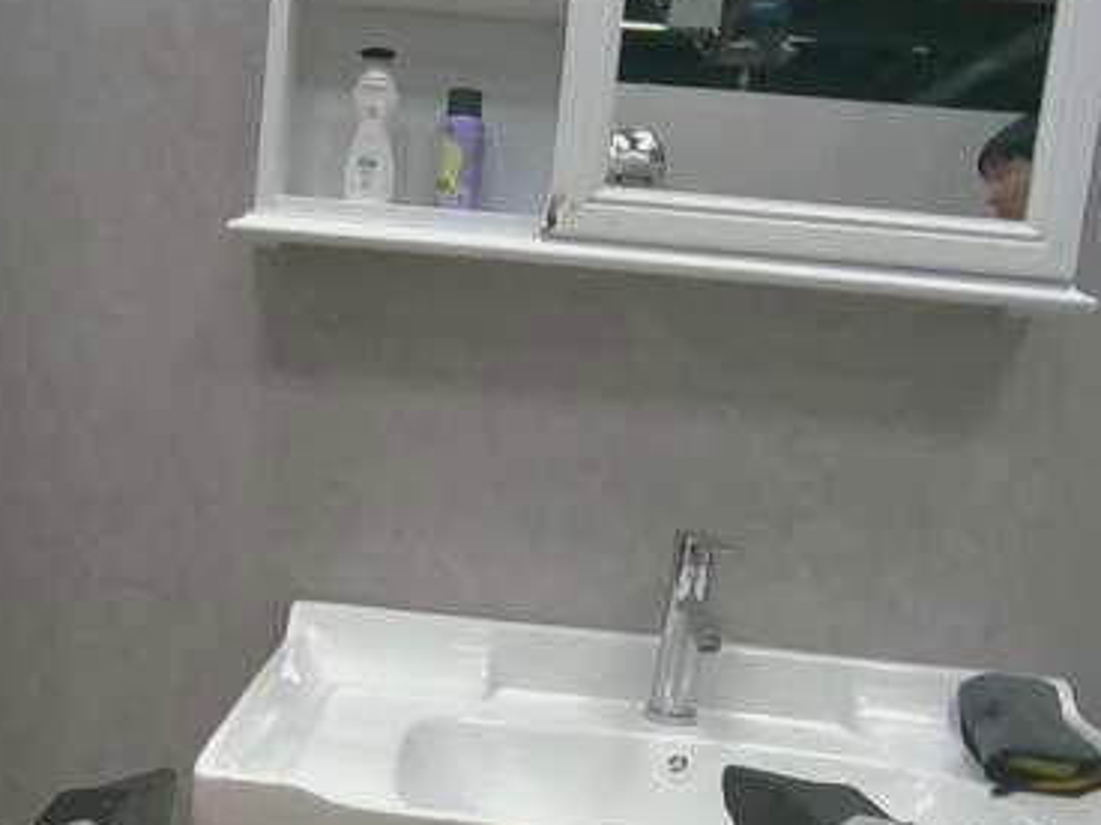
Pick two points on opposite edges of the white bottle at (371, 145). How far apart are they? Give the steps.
True span ≈ 13.9 cm
Edges: (370, 202), (375, 49)
Span in pixels = √((375 − 370)² + (202 − 49)²) = 153 px
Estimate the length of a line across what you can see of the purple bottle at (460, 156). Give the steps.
True span ≈ 11.2 cm
Edges: (457, 208), (466, 89)
Span in pixels = √((466 − 457)² + (208 − 89)²) = 119 px
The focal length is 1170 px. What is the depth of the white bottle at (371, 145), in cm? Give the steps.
Depth = focal length × true span / span in pixels = 1170 × 13.9 / 153 = 106.3 cm
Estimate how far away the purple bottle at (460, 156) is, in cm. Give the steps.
Depth = focal length × true span / span in pixels = 1170 × 11.2 / 119 = 110.1 cm
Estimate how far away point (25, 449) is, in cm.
123.5
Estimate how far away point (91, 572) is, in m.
1.248
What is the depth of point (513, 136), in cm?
114.8
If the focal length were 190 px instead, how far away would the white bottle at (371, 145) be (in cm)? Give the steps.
Depth = focal length × true span / span in pixels = 190 × 13.9 / 153 = 17.3 cm
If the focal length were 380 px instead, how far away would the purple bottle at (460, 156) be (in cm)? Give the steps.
Depth = focal length × true span / span in pixels = 380 × 11.2 / 119 = 35.8 cm
